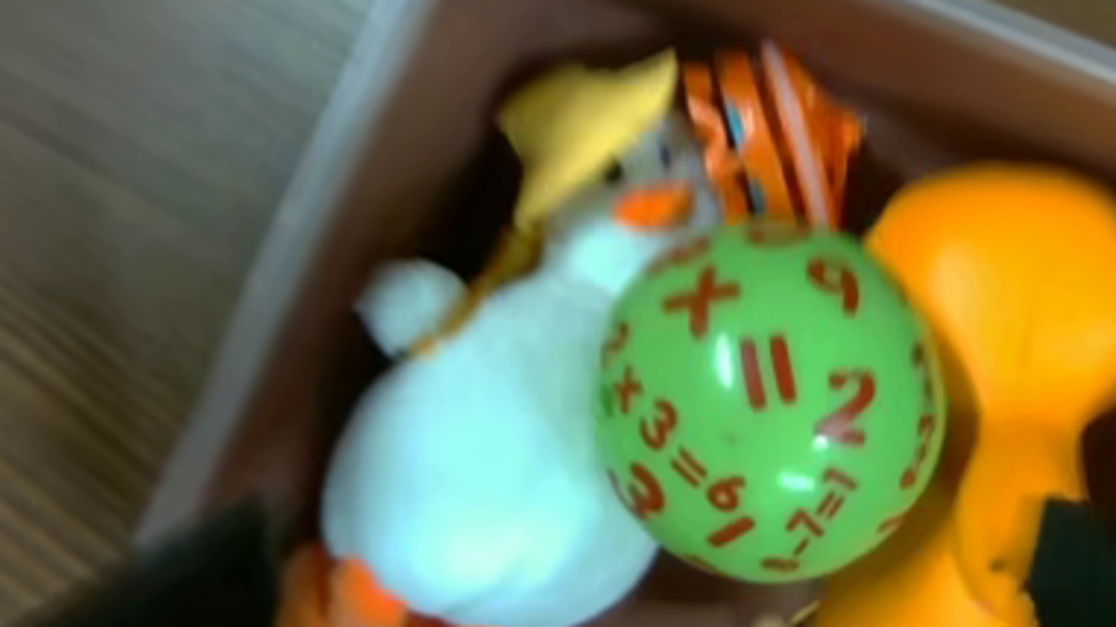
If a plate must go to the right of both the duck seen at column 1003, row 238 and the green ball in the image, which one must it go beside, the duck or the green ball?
the duck
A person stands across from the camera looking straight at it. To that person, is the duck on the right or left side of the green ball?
left
